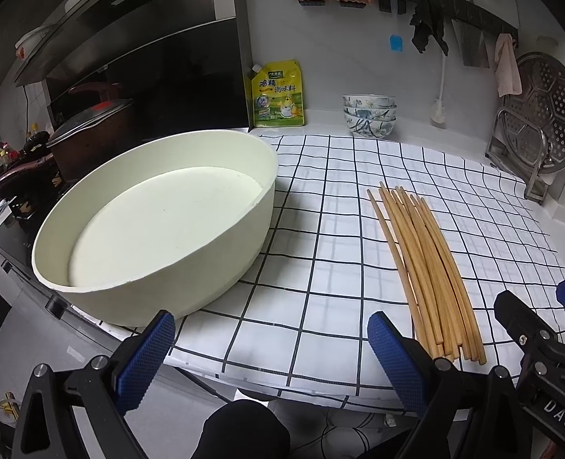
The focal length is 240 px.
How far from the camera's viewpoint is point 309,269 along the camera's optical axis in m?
0.221

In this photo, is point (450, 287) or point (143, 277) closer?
point (143, 277)

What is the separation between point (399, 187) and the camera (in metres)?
0.330

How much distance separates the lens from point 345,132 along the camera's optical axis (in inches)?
20.56

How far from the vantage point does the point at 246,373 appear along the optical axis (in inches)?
5.59

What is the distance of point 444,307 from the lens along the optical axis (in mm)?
173

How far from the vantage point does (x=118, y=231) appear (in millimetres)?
243

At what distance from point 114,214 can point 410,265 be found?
36.6cm

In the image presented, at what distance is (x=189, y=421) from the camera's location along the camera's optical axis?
653 millimetres

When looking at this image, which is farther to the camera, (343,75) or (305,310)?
(343,75)

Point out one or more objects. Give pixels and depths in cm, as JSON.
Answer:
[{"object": "lidded brown pot", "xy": [87, 137], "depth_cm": 26.8}, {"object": "round cream-coloured basin", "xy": [162, 233], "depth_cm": 23.4}]

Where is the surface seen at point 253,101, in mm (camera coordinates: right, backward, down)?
(-70, -543, -324)

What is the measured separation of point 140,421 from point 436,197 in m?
1.210

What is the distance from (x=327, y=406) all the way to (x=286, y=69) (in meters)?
0.636

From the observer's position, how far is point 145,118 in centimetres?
56.0

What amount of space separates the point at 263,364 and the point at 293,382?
0.025 m

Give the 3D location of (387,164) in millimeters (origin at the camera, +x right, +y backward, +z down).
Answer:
(185, -386, -116)

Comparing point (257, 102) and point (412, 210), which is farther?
point (257, 102)
